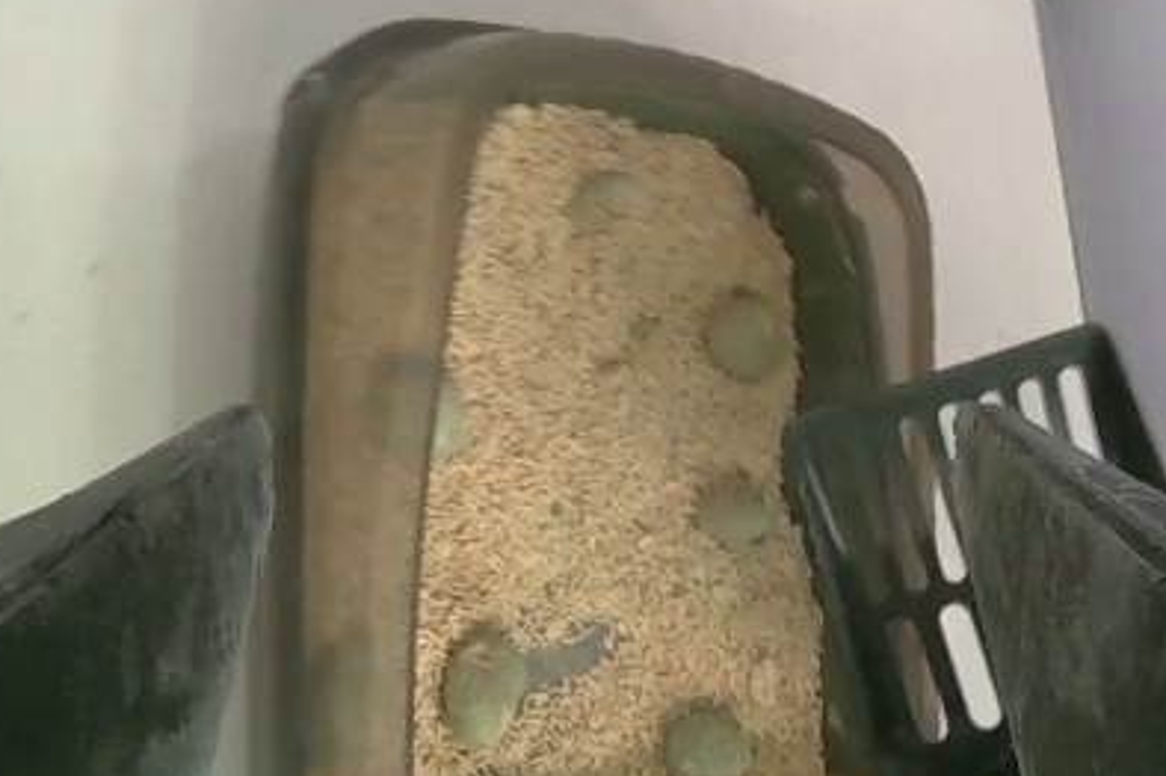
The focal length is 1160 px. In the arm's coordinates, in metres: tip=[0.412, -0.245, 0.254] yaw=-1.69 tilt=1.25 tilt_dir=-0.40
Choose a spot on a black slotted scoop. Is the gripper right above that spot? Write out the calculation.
Black slotted scoop: pixel (871, 463)
Spot straight below the gripper: (84, 535)
Offset right in the picture ≈ 0.165 m
Offset up in the picture ≈ 0.018 m
Picture right, in the arm's axes = (cos(yaw), sin(yaw)) = (cos(-1.69), sin(-1.69)) = (-0.119, -0.993)
Picture up, in the arm's axes = (-sin(yaw), cos(yaw)) = (0.993, -0.119)
Move = offset right * picture right + offset up * picture up = 0.165 * (-0.119, -0.993) + 0.018 * (0.993, -0.119) = (-0.002, -0.166) m
Goal = tip + move = (0.412, -0.245) + (-0.002, -0.166) = (0.410, -0.411) m
Distance to move = sqrt((-0.002)^2 + (-0.166)^2) = 0.166 m
Lined up (within 0.02 m)? 0.166 >= 0.02, so no
